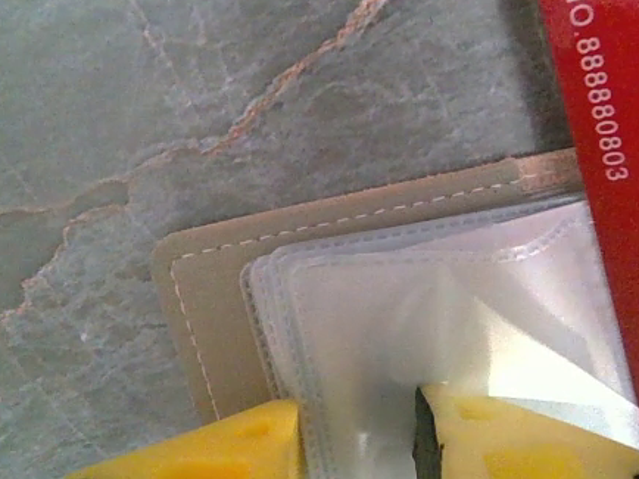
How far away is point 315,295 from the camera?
9.4 cm

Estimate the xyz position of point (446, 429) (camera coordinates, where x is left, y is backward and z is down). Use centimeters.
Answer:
(-1.6, -7.5, 2.4)

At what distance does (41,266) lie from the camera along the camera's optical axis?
0.096 meters

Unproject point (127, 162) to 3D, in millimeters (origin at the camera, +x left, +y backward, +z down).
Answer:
(29, -89, -12)

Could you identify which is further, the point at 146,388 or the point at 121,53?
the point at 146,388

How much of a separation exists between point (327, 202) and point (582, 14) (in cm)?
4.5

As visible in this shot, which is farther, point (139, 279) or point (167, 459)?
point (139, 279)

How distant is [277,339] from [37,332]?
1.58 inches

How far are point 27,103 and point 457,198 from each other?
6.6cm

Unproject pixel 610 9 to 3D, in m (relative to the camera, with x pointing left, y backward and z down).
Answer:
(-0.036, -0.068, -0.029)

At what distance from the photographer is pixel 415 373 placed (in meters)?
0.095

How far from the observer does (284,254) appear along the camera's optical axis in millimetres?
94

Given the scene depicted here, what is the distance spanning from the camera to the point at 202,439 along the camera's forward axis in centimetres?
7.7

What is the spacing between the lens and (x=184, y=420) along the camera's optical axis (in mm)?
106

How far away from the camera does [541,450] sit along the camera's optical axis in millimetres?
70

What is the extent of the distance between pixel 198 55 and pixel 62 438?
7.2 cm

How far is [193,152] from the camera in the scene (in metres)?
0.089

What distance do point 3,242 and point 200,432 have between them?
0.148 ft

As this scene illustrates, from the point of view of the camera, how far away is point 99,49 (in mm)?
83

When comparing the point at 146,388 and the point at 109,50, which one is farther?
the point at 146,388
